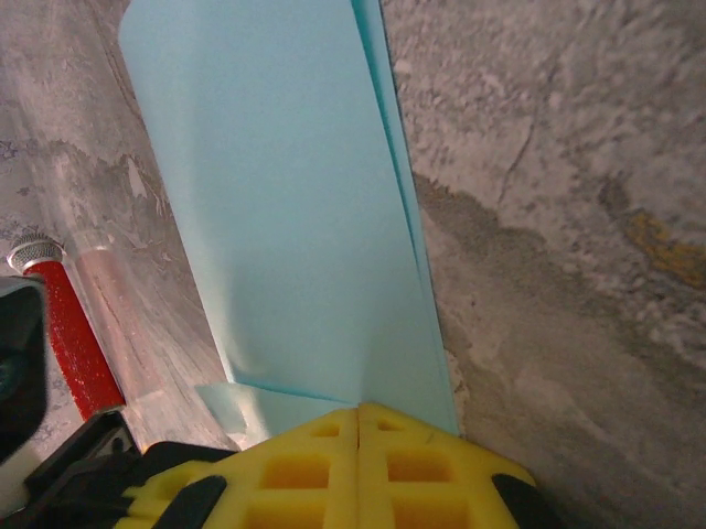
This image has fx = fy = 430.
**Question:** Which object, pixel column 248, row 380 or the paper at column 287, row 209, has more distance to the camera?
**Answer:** That's pixel column 248, row 380.

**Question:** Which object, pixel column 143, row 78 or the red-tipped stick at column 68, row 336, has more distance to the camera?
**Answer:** That's the red-tipped stick at column 68, row 336.

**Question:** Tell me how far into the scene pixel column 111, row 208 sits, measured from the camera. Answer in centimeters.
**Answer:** Close to 24.0 centimeters.

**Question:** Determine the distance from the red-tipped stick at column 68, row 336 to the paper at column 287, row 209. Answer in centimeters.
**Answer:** Around 46.2 centimeters.

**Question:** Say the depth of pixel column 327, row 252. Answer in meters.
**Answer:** Maybe 0.088 meters.

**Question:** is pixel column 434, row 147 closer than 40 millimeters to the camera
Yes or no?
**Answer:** No

